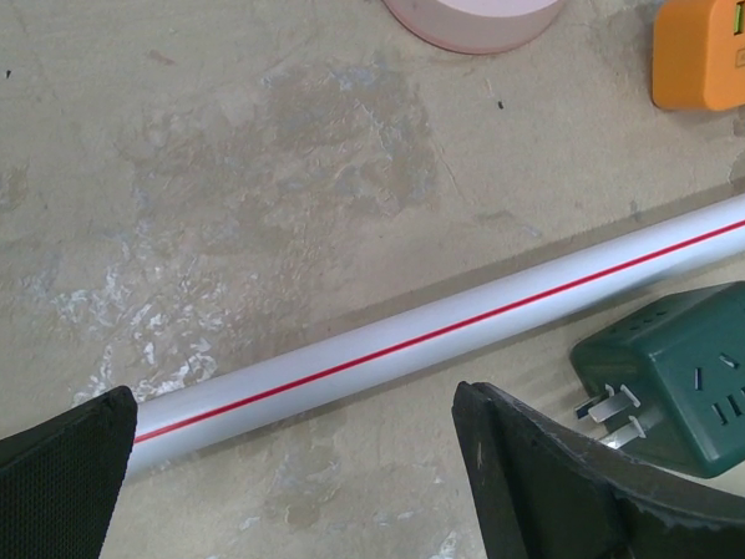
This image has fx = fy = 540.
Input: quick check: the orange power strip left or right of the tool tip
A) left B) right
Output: B) right
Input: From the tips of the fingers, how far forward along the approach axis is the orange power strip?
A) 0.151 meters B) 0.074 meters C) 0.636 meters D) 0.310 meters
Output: A) 0.151 meters
